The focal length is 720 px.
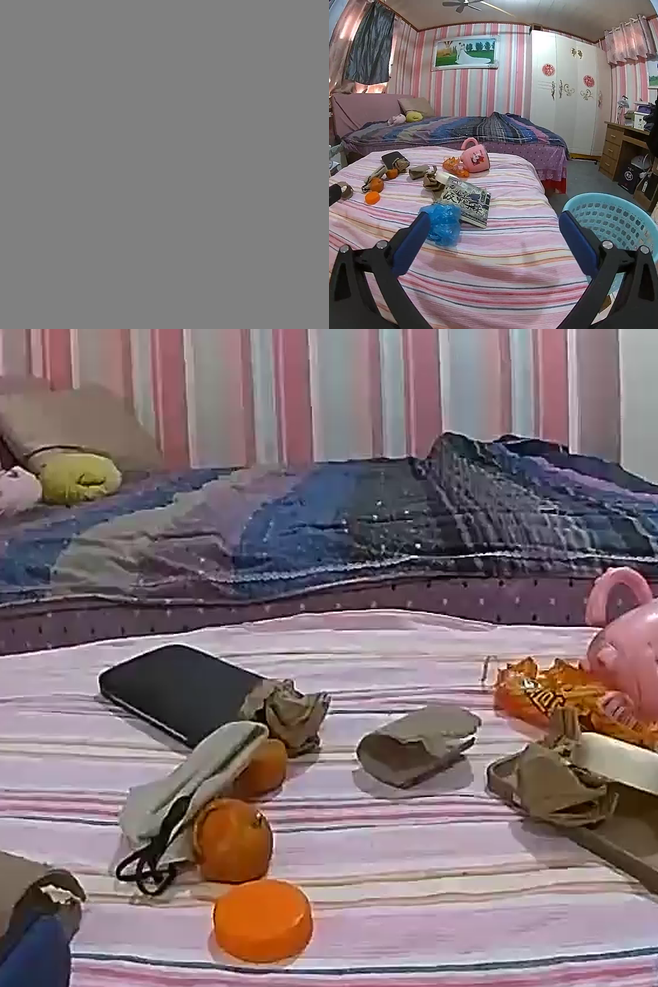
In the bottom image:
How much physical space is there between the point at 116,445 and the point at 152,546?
1740 millimetres

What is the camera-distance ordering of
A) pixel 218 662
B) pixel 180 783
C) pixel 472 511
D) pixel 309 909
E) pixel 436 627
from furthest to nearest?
pixel 472 511, pixel 436 627, pixel 218 662, pixel 180 783, pixel 309 909

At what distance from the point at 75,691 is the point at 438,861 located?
13.23 inches

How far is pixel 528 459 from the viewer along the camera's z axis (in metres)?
2.325

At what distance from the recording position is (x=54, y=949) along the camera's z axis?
3.96 inches

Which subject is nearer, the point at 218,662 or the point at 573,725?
the point at 573,725

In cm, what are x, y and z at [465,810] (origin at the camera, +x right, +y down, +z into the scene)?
(6.9, 7.7, 35.7)

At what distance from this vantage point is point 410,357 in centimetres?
275.9

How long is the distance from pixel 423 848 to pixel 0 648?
985mm

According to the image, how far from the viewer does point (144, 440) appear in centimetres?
284.4

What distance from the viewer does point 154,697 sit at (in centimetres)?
49.0

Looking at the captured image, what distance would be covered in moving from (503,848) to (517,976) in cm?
8.5

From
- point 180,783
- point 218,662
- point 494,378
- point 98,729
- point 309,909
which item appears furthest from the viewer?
point 494,378

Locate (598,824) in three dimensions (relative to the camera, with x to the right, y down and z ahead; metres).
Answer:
(0.131, 0.080, 0.329)

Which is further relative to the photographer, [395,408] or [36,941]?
[395,408]

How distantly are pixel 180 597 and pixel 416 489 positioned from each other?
2.264 ft

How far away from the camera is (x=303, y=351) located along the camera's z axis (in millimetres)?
2797

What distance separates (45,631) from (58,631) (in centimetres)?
2.3

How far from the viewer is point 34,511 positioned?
1.759 metres

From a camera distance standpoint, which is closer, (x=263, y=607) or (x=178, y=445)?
(x=263, y=607)

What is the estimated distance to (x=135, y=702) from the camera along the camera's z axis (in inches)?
19.16

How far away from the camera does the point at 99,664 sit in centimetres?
57.9

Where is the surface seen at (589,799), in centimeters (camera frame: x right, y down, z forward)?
(11.9, 6.3, 31.2)
